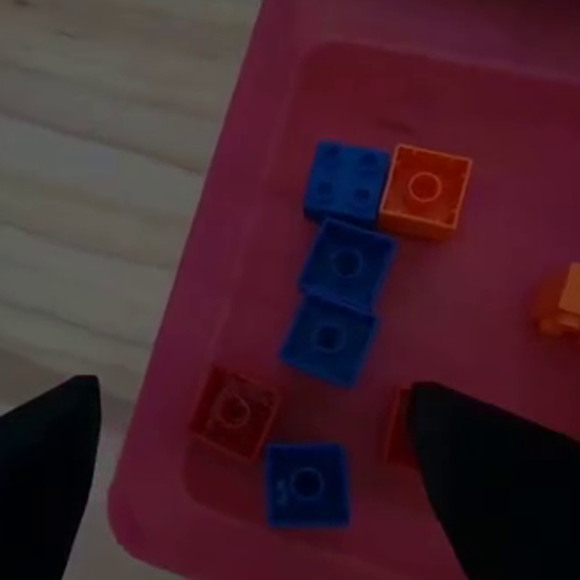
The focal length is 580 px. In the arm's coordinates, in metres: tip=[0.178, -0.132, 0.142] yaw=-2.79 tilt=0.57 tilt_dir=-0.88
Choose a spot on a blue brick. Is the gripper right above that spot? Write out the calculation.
Blue brick: pixel (305, 467)
Where the gripper would land: (302, 400)
Offset right in the image ≈ 0.001 m
Offset up in the image ≈ -0.027 m
Image right, in the arm's axes = (cos(yaw), sin(yaw)) = (cos(-2.79), sin(-2.79)) = (-0.939, -0.344)
Image up, in the arm's axes = (-sin(yaw), cos(yaw)) = (0.344, -0.939)
Move = offset right * image right + offset up * image up = 0.001 * (-0.939, -0.344) + (-0.027) * (0.344, -0.939) = (-0.010, 0.025) m
Goal = tip + move = (0.178, -0.132) + (-0.010, 0.025) = (0.168, -0.107) m
Distance to move = sqrt((-0.010)^2 + 0.025^2) = 0.027 m
Lined up (within 0.02 m)? 0.027 >= 0.02, so no
